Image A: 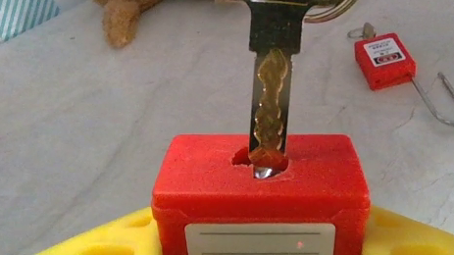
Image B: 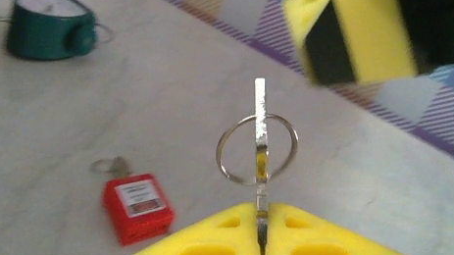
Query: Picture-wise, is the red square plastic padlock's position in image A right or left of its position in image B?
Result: right
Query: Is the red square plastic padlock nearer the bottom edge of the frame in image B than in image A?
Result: yes
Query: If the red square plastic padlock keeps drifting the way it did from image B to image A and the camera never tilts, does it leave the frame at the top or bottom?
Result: top
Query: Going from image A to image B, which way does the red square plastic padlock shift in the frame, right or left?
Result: left
